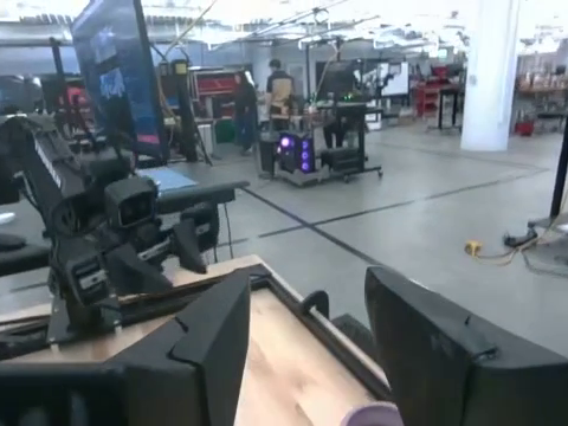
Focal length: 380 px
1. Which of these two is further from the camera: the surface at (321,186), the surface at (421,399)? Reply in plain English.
Of the surface at (321,186) and the surface at (421,399), the one with the larger depth is the surface at (321,186).
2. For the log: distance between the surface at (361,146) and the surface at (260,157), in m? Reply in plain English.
Straight-line distance, the surface at (361,146) to the surface at (260,157): 1.4 m.
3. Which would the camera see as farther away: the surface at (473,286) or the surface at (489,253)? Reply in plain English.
Out of the surface at (473,286) and the surface at (489,253), the one further from the camera is the surface at (489,253).
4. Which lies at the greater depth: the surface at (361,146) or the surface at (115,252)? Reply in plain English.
Given the surface at (361,146) and the surface at (115,252), the farther one from the lens is the surface at (361,146).
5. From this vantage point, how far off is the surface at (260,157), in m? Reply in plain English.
From the viewpoint of this photo, the surface at (260,157) is 5.5 m away.
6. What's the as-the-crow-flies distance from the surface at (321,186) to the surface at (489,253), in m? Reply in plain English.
The actual distance between the surface at (321,186) and the surface at (489,253) is close to 2.3 m.
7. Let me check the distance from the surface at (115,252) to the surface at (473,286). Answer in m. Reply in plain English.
The straight-line distance between the surface at (115,252) and the surface at (473,286) is 2.5 m.
